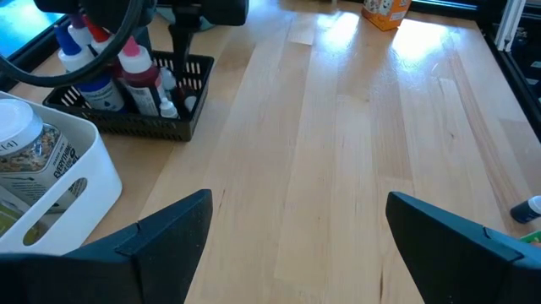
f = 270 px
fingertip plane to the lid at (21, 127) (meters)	0.086
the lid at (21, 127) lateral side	left
